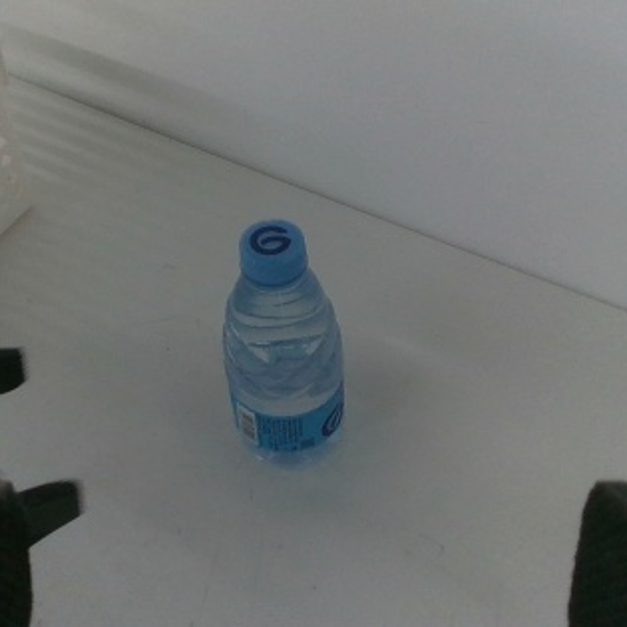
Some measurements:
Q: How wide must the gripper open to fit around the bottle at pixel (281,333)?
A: I'd estimate 5.8 cm.
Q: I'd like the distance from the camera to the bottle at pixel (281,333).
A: It's roughly 43.7 cm from the lens.
